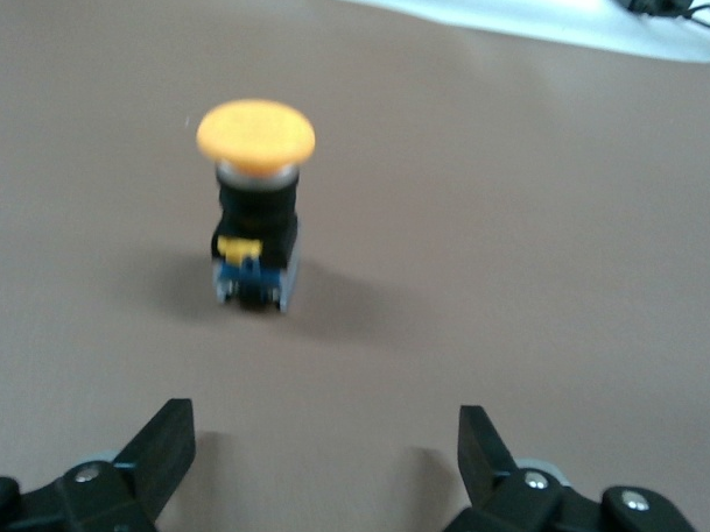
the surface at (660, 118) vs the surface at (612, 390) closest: the surface at (612, 390)
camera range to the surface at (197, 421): 15 centimetres
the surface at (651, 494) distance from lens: 10 centimetres
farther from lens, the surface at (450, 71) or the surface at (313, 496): the surface at (450, 71)
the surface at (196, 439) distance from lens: 15 centimetres
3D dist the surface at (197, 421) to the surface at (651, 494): 13 centimetres
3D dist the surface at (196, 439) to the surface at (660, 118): 43 centimetres
